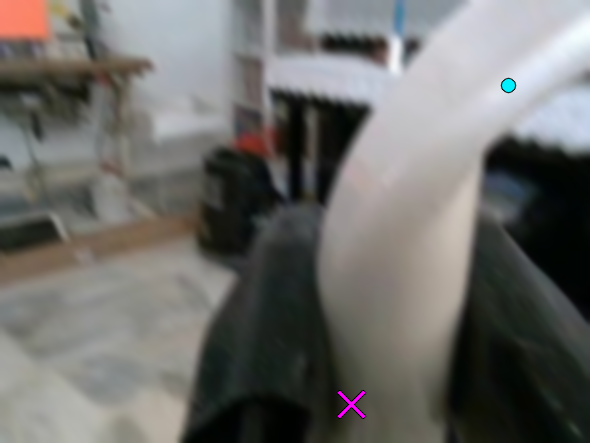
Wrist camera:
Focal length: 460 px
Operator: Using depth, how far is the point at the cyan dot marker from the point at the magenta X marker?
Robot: 5.6 cm.
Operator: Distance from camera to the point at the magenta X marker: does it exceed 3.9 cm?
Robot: Yes.
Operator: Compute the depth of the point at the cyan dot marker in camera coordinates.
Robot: 7.2 cm.
